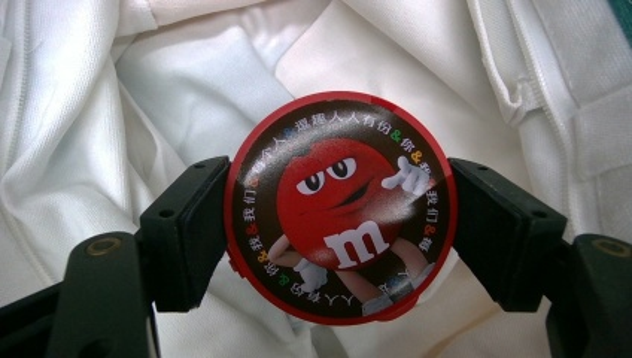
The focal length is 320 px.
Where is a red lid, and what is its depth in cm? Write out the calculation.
Location: (340, 197)
Endpoints: (340, 93), (340, 324)
Apparent size = 324 − 93 = 231 px
Real size ≈ 5.9 cm
Distance from the camera = focal length × real size ÷ apparent size = 320 × 5.9 ÷ 231 = 8.2 cm
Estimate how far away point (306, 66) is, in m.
0.184
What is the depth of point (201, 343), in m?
0.115
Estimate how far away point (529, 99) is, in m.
0.117
